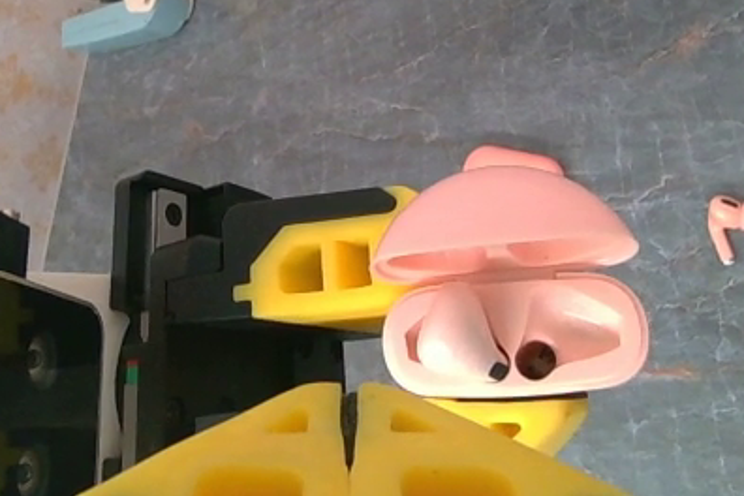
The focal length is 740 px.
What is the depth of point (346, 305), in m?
0.15
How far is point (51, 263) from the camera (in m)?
0.69
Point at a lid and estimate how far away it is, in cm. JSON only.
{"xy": [495, 217], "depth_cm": 12.9}
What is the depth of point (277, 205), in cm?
16.1
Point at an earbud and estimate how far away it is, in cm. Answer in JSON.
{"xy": [453, 346], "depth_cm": 12.9}
